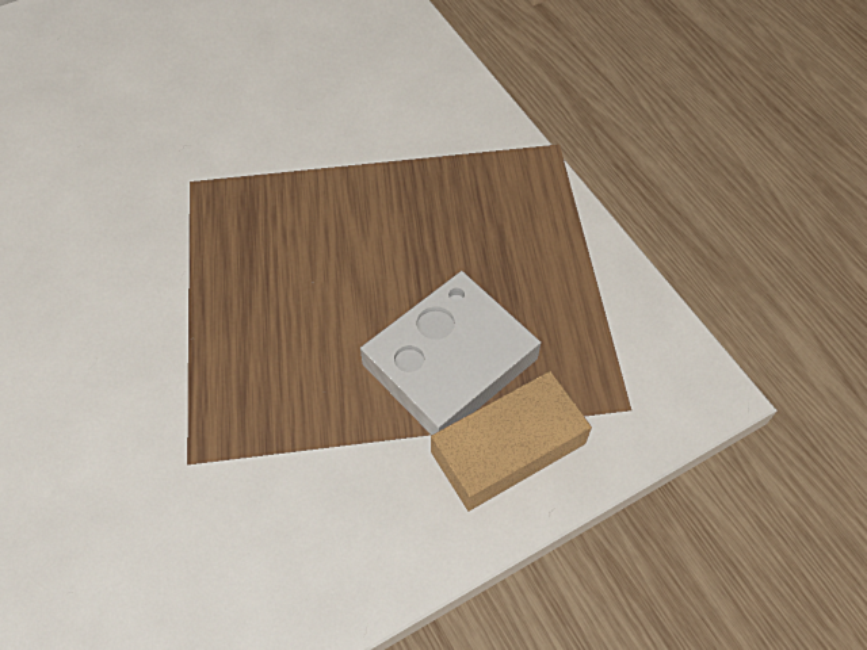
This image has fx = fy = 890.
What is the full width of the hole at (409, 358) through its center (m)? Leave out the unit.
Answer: 0.024
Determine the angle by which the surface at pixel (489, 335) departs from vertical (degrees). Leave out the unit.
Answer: 90
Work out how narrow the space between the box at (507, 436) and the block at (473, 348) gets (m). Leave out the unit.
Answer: 0.005
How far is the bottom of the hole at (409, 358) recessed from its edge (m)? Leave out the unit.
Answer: 0.007
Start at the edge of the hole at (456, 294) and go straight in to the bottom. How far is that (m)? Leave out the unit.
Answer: 0.011
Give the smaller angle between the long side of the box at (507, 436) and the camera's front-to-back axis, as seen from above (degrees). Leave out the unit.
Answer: 59
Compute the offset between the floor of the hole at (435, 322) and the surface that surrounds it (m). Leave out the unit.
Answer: 0.007
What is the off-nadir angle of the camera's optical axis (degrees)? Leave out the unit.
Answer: 31
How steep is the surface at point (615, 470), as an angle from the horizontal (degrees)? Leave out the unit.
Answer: 0
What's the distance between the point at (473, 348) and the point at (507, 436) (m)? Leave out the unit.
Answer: 0.081
